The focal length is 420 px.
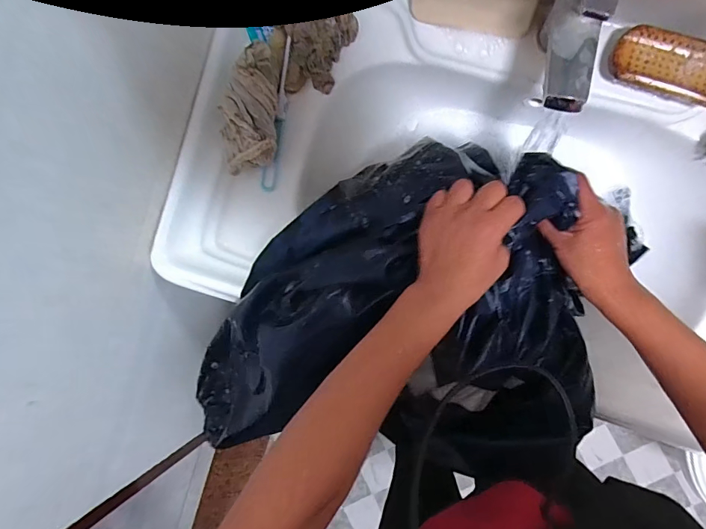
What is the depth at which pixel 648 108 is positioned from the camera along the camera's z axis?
0.468 metres

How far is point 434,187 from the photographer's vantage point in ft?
1.453

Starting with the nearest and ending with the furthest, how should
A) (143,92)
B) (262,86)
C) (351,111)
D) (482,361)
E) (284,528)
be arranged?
(284,528) → (482,361) → (143,92) → (262,86) → (351,111)

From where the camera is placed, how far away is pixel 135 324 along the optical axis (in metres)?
0.563

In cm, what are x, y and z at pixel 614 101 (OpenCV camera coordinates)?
(31.2, -19.5, 47.7)

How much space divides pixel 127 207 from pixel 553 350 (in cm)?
49.3

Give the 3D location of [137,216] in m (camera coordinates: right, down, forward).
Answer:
(-0.253, -0.057, 0.521)

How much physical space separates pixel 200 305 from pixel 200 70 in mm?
358

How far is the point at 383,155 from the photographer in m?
0.632

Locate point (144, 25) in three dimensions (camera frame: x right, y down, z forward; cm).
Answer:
(-21.2, -24.6, 45.2)

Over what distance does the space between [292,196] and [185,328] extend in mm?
290

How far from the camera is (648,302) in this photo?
37.0 centimetres

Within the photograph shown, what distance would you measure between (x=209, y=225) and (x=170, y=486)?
52.24 inches

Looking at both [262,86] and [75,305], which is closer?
[75,305]

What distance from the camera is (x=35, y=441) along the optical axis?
0.479 meters

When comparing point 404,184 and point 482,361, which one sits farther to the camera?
point 404,184

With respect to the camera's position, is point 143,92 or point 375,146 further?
point 375,146

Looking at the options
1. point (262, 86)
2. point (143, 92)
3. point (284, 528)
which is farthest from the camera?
point (262, 86)

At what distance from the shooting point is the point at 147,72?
1.501 feet

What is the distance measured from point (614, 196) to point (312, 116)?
1.432ft

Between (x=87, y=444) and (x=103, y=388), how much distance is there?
8.7cm

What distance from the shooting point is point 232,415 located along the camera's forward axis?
0.532 m

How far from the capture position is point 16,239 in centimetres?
38.5
